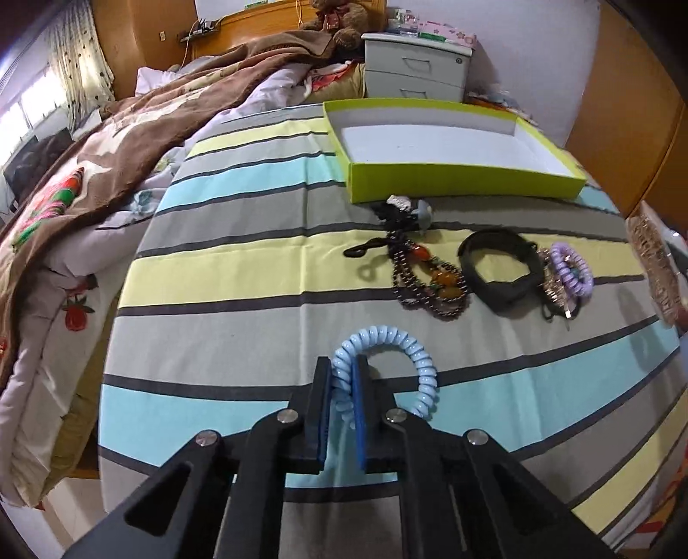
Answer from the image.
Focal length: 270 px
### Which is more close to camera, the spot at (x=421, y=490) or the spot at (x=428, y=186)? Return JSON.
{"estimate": "spot at (x=421, y=490)"}

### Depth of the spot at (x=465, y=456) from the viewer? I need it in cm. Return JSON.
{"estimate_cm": 6.1}

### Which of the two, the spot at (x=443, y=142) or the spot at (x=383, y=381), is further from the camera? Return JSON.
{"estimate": "spot at (x=443, y=142)"}

